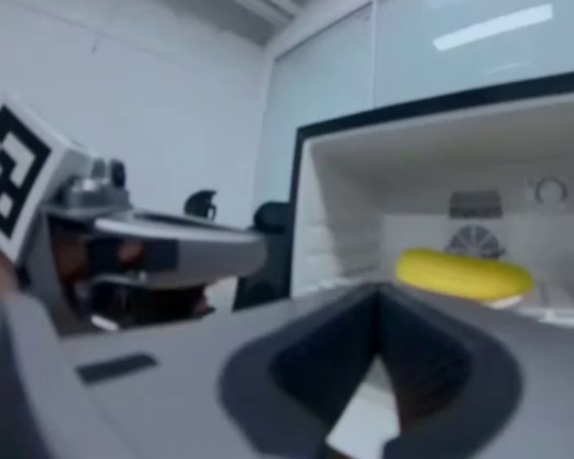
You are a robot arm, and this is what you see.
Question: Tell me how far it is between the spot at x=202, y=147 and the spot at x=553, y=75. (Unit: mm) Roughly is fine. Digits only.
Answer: 1952

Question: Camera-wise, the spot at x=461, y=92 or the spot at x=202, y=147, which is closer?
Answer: spot at x=461, y=92

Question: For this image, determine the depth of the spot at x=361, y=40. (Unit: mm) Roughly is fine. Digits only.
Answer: 1091

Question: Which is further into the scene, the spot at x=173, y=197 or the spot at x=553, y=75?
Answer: spot at x=173, y=197

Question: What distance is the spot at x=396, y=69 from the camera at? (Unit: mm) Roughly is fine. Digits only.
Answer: 912

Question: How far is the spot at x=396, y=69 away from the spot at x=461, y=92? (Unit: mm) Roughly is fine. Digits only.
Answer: 1021

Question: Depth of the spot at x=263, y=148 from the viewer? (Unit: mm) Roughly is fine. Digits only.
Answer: 1859

